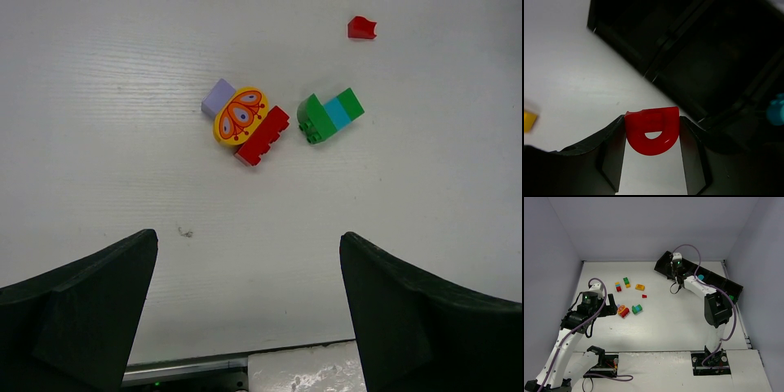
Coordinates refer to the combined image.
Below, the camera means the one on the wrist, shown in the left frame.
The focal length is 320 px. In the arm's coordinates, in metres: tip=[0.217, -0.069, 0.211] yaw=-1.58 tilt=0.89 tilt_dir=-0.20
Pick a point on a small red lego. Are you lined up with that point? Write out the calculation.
Small red lego: at (362, 28)
Spot straight below the gripper: (211, 214)
Error right in the image ≈ 0.166 m
Error up in the image ≈ 0.207 m
Image right, in the arm's axes = (cos(yaw), sin(yaw)) = (cos(-1.58), sin(-1.58)) = (-0.009, -1.000)
Image up, in the arm's axes = (-sin(yaw), cos(yaw)) = (1.000, -0.009)
Move = error right × image right + error up × image up = 0.166 × (-0.009, -1.000) + 0.207 × (1.000, -0.009) = (0.206, -0.168) m
Target = tip + move = (0.217, -0.069) + (0.206, -0.168) = (0.423, -0.237) m
Length of the move = √(0.206² + (-0.168)²) = 0.266 m
Lined up (within 0.02 m)? 0.266 ≥ 0.02, so no
